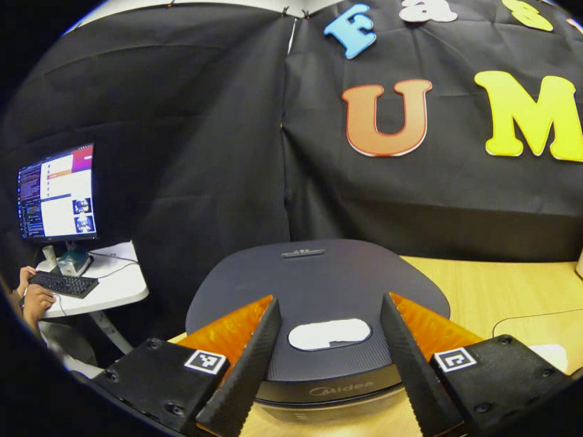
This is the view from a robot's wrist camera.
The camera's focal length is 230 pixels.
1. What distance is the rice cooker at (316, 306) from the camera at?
153 millimetres
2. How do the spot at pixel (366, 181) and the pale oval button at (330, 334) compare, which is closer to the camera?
the pale oval button at (330, 334)
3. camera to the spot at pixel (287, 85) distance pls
833 millimetres
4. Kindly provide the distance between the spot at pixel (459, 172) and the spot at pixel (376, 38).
645 millimetres
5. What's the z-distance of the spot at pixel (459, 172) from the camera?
454 millimetres
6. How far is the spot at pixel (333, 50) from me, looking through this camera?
683 millimetres
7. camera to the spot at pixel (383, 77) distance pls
562 millimetres
